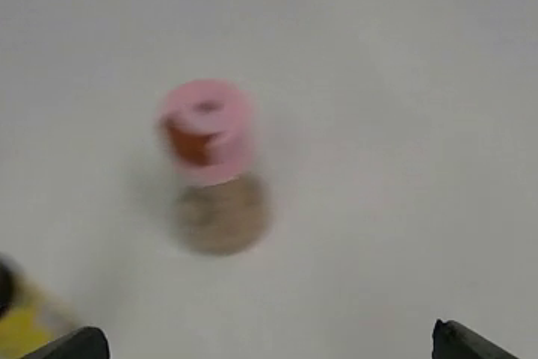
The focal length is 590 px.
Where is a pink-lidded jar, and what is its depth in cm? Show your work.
Position in the image: (205, 121)
Opposite edges: (178, 173), (252, 160)
Apparent size = √((252 - 178)² + (173 - 160)²) = 75 px
True size ≈ 4.2 cm
Depth = focal length × true size / apparent size = 590 × 4.2 / 75 = 33.0 cm
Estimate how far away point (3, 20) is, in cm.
48.7
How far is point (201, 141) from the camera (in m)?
0.298
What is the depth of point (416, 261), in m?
0.384
